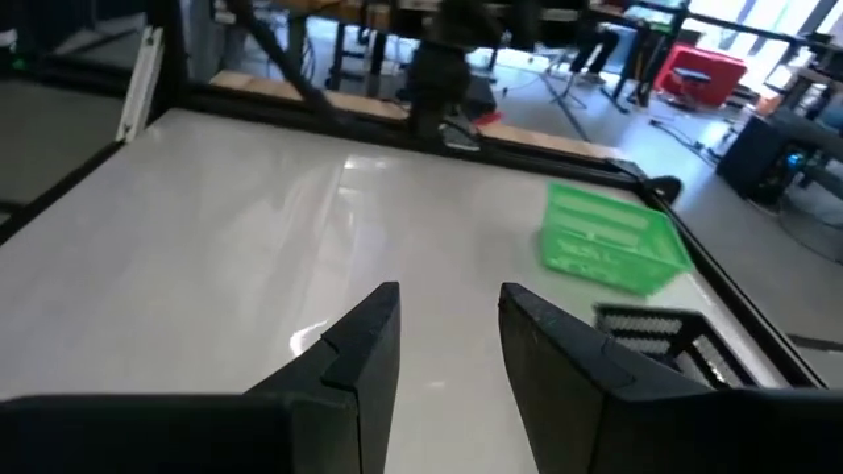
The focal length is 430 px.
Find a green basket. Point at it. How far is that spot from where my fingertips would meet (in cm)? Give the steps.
Where the fingertips would meet: pixel (460, 306), depth ~ 10.9 cm
Green basket: pixel (586, 223), depth ~ 53.8 cm
Ahead = object depth - fingertip depth = 53.8 - 10.9 = 42.9 cm
Right of the fingertips ~ 20.0 cm
Down from the fingertips ~ -3.1 cm
Total distance = sqrt(ahead**2 + right**2 + down**2) = sqrt(42.9**2 + 20.0**2 + (-3.1)**2) = 47.4 cm
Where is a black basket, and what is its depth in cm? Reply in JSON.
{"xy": [672, 335], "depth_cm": 38.5}
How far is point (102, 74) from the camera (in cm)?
60.5
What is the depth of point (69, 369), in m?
0.279
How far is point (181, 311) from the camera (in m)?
0.333
